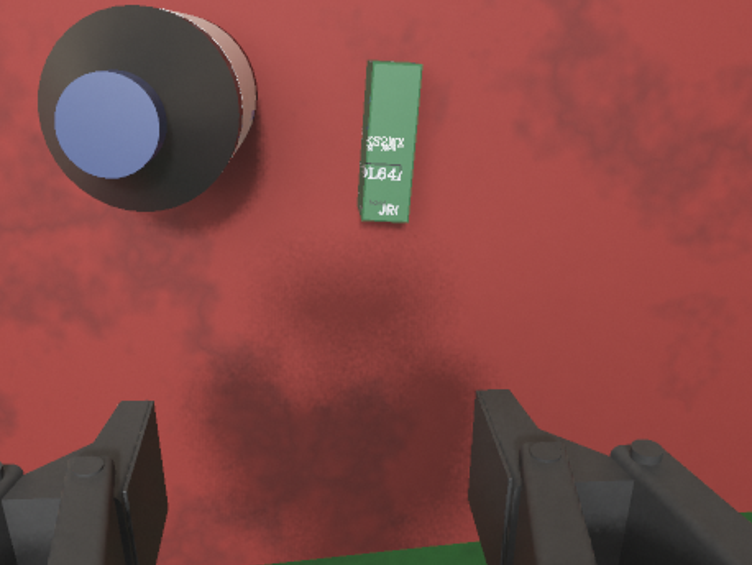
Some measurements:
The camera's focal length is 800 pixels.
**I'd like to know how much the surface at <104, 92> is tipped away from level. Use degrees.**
0°.

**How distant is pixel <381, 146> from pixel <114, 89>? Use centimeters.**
14 cm.

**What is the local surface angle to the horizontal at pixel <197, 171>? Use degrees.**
54°.

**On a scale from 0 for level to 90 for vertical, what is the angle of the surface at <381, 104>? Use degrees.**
0°.

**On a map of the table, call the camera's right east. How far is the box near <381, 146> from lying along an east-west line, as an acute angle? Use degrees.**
86°.

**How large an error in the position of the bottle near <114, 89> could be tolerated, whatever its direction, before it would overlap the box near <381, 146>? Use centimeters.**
5 cm.

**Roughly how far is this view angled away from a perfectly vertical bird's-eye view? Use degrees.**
17°.

